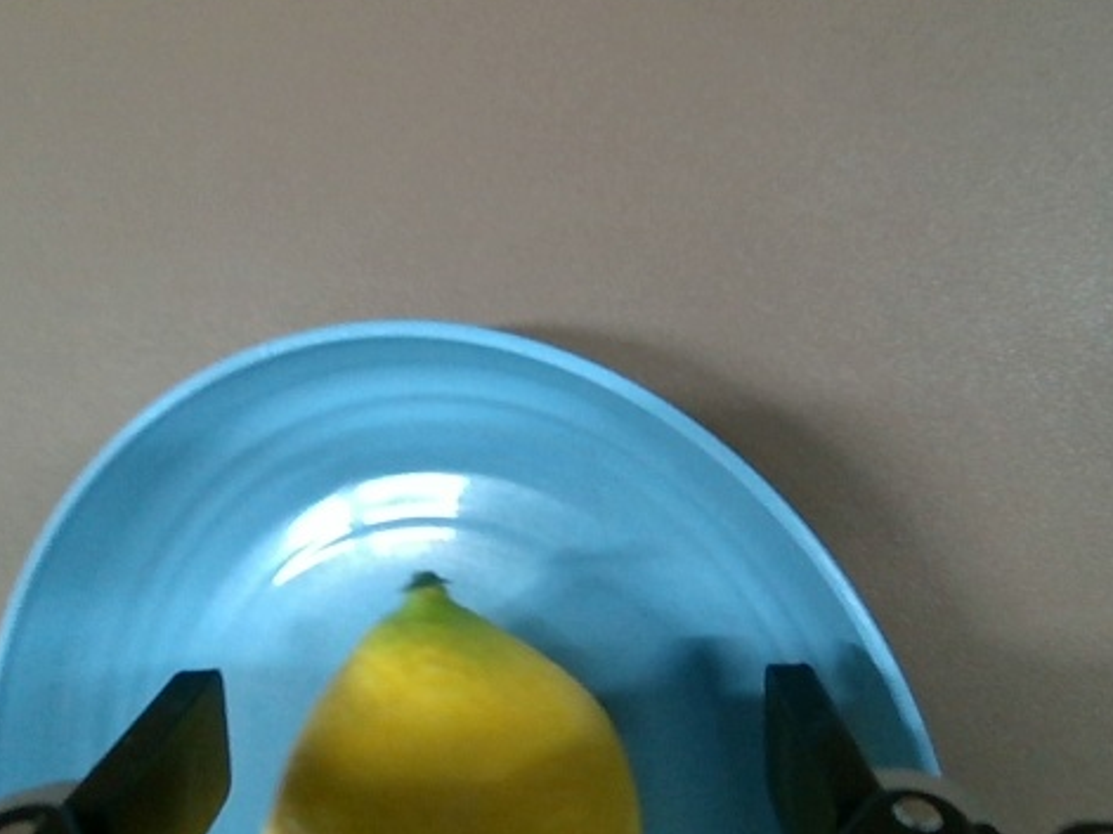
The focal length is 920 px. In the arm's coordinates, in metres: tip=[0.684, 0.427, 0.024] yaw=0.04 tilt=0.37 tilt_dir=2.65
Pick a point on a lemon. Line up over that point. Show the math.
Lemon: pixel (454, 773)
Spot straight below the gripper: (498, 679)
Gap right in the image ≈ 0.003 m
Gap up in the image ≈ -0.008 m
Image right, in the arm's axes = (cos(yaw), sin(yaw)) = (cos(0.04), sin(0.04)) = (0.999, 0.040)
Image up, in the arm's axes = (-sin(yaw), cos(yaw)) = (-0.040, 0.999)
Move = gap right × image right + gap up × image up = 0.003 × (0.999, 0.040) + (-0.008) × (-0.040, 0.999) = (0.003, -0.008) m
Goal = tip + move = (0.684, 0.427) + (0.003, -0.008) = (0.687, 0.419) m
Length of the move = √(0.003² + (-0.008)²) = 0.009 m
Lined up before the move (within 0.02 m)? 0.009 < 0.02, so yes
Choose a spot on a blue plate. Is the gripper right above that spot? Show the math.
Blue plate: pixel (261, 518)
Spot straight below the gripper: (498, 679)
Gap right in the image ≈ -0.053 m
Gap up in the image ≈ 0.026 m
Image right, in the arm's axes = (cos(yaw), sin(yaw)) = (cos(0.04), sin(0.04)) = (0.999, 0.040)
Image up, in the arm's axes = (-sin(yaw), cos(yaw)) = (-0.040, 0.999)
Move = gap right × image right + gap up × image up = -0.053 × (0.999, 0.040) + 0.026 × (-0.040, 0.999) = (-0.054, 0.024) m
Goal = tip + move = (0.684, 0.427) + (-0.054, 0.024) = (0.630, 0.451) m
Length of the move = √((-0.054)² + 0.024²) = 0.059 m
Lined up (within 0.02 m)? 0.059 ≥ 0.02, so no
